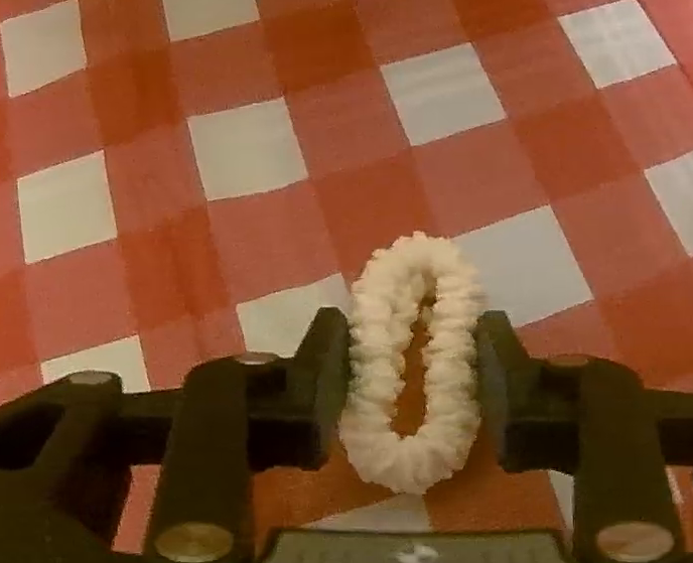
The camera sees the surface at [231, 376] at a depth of 10 cm.
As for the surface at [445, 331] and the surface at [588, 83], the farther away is the surface at [588, 83].
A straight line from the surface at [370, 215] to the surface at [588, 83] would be 7 cm long.
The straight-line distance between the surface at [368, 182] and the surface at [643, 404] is 11 cm.
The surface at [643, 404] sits 9 cm from the camera.
